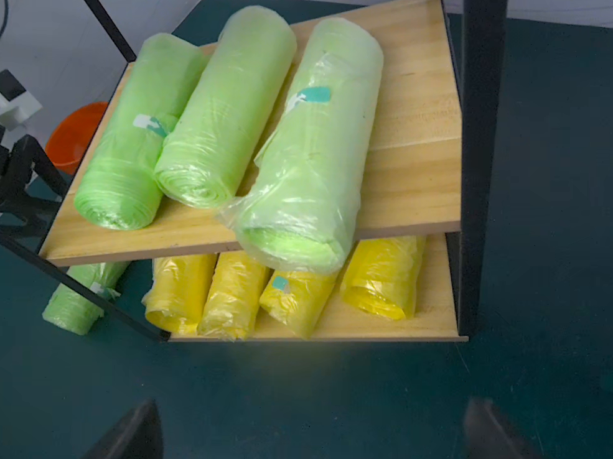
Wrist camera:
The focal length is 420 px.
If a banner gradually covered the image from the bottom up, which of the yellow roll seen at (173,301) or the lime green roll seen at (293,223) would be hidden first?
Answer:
the yellow roll
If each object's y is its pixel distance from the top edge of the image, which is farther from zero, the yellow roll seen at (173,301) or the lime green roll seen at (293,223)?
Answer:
the yellow roll
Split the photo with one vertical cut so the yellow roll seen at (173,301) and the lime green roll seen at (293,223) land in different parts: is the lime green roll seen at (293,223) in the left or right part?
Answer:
right
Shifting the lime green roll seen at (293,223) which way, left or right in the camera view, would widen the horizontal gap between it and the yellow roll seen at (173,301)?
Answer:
right
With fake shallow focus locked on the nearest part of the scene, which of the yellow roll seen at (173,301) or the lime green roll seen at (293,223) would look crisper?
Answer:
the lime green roll
